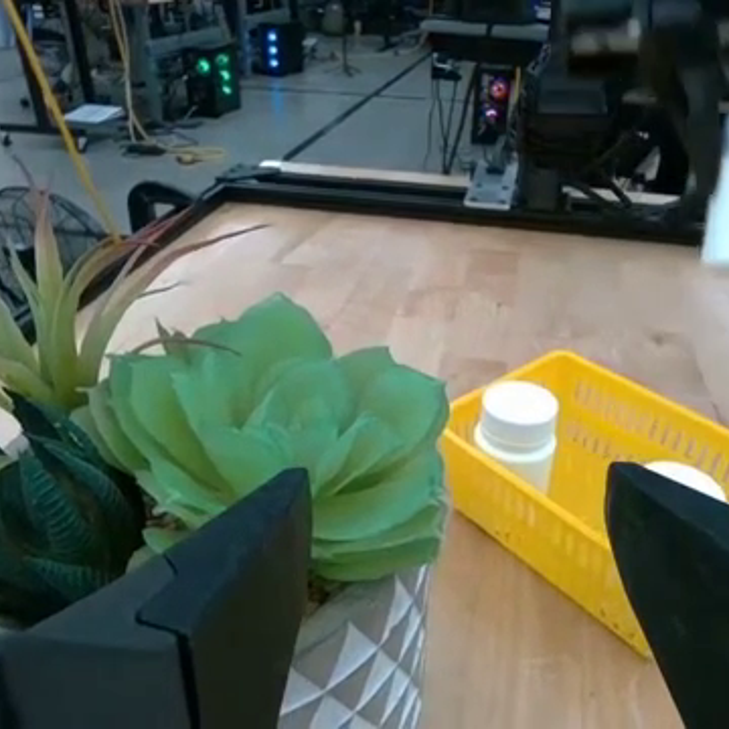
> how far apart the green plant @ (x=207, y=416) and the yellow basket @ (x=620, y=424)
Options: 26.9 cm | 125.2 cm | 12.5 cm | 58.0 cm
26.9 cm
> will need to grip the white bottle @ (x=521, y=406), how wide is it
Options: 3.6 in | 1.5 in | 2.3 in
1.5 in
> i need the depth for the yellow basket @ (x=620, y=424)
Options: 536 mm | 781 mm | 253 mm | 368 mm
368 mm
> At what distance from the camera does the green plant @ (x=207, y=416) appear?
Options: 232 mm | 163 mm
163 mm
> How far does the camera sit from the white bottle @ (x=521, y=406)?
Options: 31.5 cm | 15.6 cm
31.5 cm
